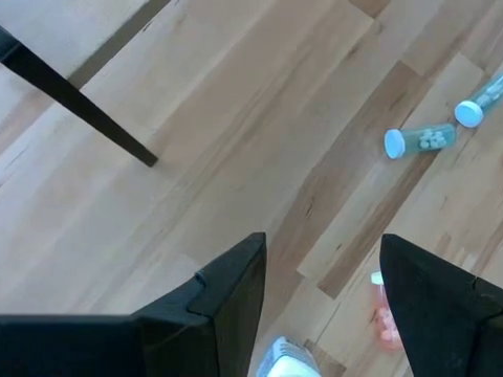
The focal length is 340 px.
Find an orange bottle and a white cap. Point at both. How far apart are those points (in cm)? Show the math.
Orange bottle: pixel (386, 328), depth ≈ 29.7 cm
White cap: pixel (469, 114), depth ≈ 32.2 cm
Difference across the image ≈ 21.2 cm
Depth difference = 32.2 - 29.7 = 2.5 cm
Straight-line distance = √(difference across the image² + depth difference²) = √(21.2² + 2.5²) = 21.3 cm
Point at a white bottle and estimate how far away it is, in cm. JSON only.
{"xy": [288, 360], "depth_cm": 23.5}
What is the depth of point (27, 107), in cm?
30.1
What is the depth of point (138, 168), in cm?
30.2
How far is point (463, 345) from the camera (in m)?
0.063
